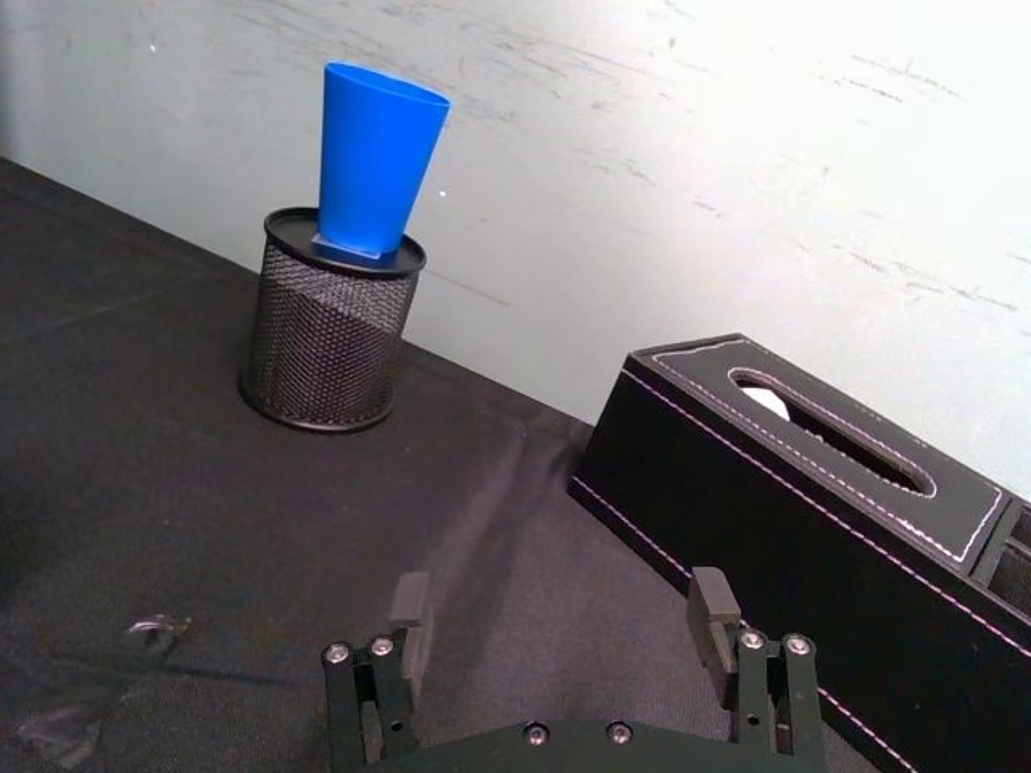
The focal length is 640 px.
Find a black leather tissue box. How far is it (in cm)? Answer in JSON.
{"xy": [857, 538], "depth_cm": 25.9}
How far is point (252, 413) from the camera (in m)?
0.342
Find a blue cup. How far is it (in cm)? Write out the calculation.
Location: (380, 119)
Opposite edges: (322, 149), (421, 182)
Size in pixels = sqrt((421 - 322)^2 + (182 - 149)^2) = 104 px
Physical size: about 5.0 cm
Distance from the camera = focal length * physical size / size in pixels = 640 * 5.0 / 104 = 30.8 cm
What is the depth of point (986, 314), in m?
0.554
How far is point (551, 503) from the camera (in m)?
0.356
